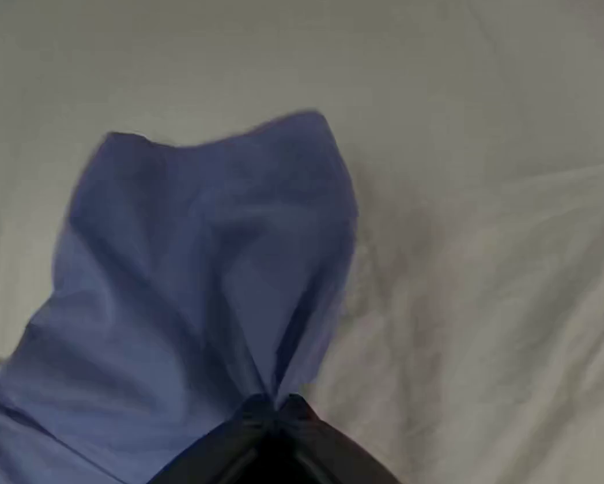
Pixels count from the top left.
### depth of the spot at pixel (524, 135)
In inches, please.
Maybe 6.6 in.

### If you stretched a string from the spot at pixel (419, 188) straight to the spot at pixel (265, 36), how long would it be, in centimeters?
It's about 14.4 cm.

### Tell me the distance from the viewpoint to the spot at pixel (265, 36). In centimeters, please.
Depth: 19.3 cm.

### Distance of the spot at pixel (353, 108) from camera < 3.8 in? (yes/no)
No

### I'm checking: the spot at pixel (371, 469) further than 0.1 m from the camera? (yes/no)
No

